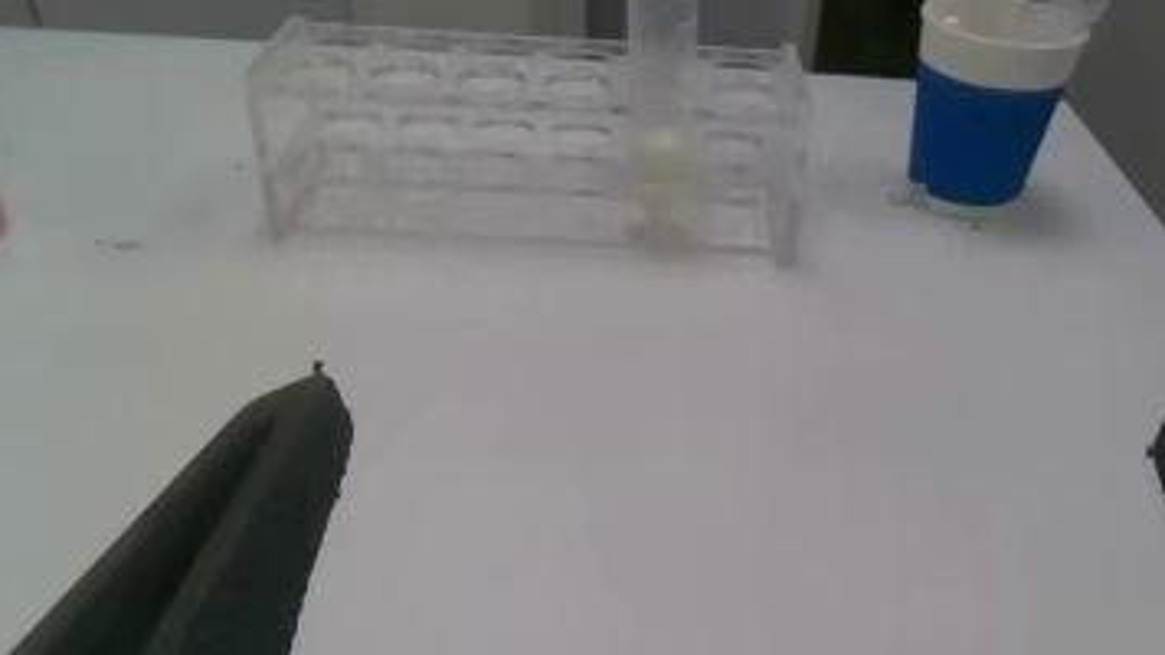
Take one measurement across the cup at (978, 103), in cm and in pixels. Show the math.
True size ≈ 6.4 cm
Opposite edges: (918, 99), (1055, 109)
Apparent size = sqrt((1055 - 918)^2 + (109 - 99)^2) = 137 px
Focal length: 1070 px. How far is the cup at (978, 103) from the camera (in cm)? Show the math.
Depth = focal length * true size / apparent size = 1070 * 6.4 / 137 = 50.0 cm
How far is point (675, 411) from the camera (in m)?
0.399
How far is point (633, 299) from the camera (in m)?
0.456
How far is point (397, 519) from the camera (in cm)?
34.8
